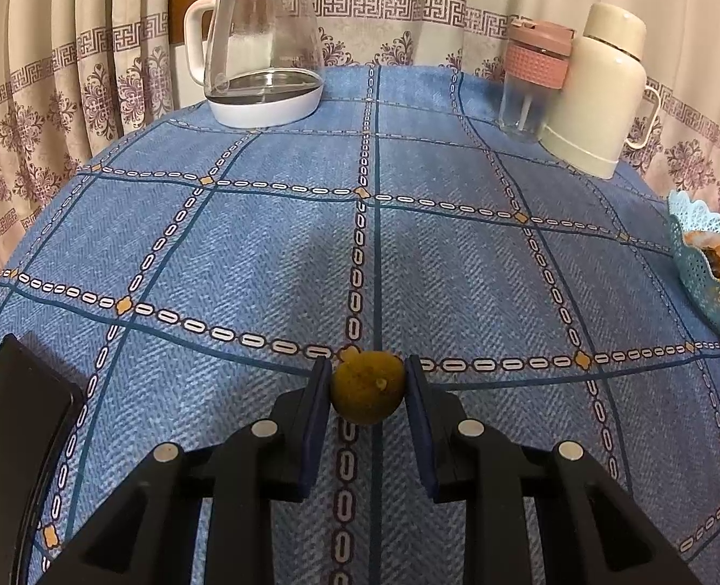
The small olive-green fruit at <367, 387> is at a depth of 10.9 cm.
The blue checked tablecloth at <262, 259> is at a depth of 18.4 cm.
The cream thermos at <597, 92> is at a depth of 27.4 cm.
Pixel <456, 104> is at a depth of 42.1 cm.
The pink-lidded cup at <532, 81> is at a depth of 30.3 cm.
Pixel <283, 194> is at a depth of 22.8 cm.
